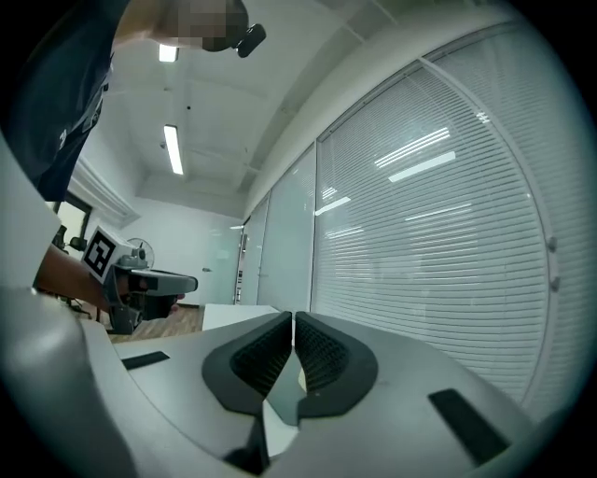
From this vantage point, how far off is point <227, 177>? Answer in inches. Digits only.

95.7

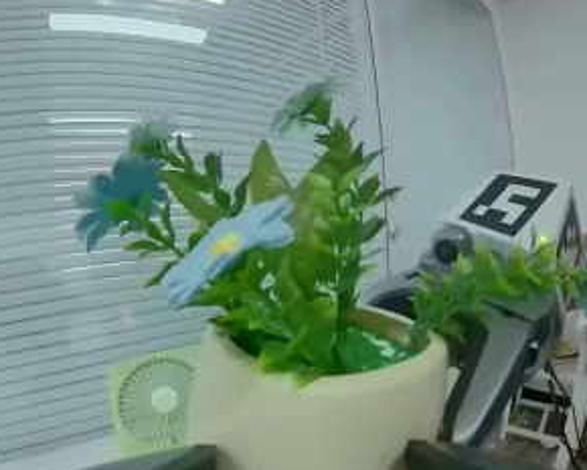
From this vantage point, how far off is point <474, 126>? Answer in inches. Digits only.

39.2

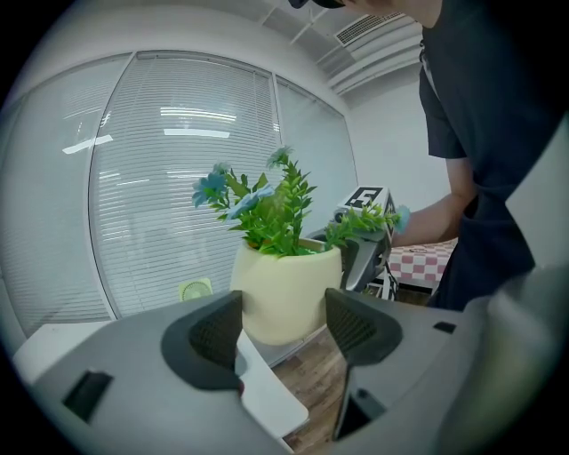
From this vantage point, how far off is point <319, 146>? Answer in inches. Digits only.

36.1

